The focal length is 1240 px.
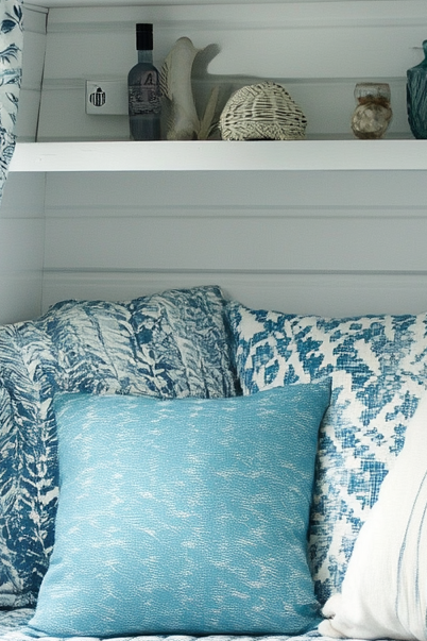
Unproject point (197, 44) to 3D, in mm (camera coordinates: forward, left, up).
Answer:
(2926, 39, 651)

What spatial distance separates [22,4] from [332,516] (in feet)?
4.11

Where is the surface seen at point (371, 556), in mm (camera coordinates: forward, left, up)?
(2195, -277, -414)

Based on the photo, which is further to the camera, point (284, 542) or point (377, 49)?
point (377, 49)

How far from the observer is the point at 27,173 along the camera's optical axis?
9.79ft

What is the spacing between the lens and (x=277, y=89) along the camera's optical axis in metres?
2.69

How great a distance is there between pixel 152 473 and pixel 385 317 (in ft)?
2.06

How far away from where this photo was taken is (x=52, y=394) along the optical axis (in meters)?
2.59

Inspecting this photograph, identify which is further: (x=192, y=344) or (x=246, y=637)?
(x=192, y=344)

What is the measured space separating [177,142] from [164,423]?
2.14 ft

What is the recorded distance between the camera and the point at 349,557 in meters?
2.37

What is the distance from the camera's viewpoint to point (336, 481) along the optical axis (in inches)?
95.6

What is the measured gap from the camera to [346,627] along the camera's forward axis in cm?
224

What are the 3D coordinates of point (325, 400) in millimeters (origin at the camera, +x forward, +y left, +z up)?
(2500, -224, -160)

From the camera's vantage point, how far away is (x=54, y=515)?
2528 mm

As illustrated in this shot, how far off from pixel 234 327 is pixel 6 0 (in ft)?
2.82

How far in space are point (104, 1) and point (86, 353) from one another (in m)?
0.87

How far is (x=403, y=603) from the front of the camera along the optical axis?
2157 millimetres

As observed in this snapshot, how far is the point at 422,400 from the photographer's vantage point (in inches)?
92.1

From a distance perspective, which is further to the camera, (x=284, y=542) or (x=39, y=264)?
(x=39, y=264)

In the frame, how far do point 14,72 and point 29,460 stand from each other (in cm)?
81
